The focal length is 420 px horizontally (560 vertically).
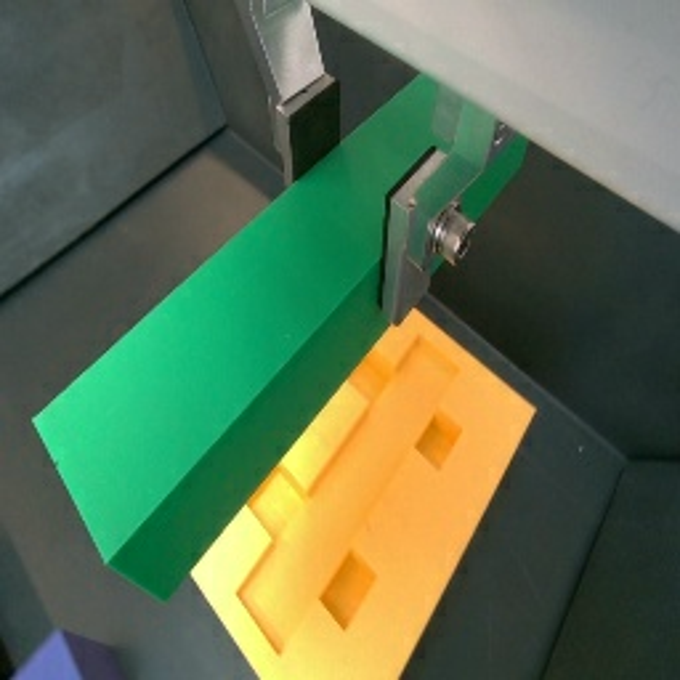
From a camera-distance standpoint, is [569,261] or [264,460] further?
[569,261]

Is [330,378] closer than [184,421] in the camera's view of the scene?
No

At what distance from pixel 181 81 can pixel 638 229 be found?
0.504 meters

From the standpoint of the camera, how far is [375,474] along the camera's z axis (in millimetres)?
305

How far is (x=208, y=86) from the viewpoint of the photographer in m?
0.539

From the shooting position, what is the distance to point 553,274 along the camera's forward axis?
0.314 metres

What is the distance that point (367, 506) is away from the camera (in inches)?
11.60

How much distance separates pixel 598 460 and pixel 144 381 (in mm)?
375

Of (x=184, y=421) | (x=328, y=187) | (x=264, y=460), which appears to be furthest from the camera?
(x=328, y=187)

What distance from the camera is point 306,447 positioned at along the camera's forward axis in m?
0.303

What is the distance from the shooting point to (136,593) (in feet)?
1.015

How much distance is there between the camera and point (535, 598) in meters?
0.307

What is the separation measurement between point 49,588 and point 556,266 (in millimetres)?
424

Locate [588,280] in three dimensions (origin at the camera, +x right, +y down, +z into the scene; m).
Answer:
(0.184, -0.032, 0.295)

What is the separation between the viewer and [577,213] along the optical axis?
277 mm

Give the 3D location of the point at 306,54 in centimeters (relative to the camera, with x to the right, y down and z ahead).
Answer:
(-0.9, -7.4, 14.3)

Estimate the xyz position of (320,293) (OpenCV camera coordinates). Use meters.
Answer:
(-0.004, -0.011, 0.131)

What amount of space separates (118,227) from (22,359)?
149 mm

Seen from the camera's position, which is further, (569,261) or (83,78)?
(83,78)

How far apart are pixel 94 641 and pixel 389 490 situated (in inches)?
8.36

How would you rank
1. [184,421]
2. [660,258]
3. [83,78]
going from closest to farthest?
[184,421], [660,258], [83,78]

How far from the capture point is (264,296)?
0.132 meters

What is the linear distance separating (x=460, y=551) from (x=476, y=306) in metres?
0.186
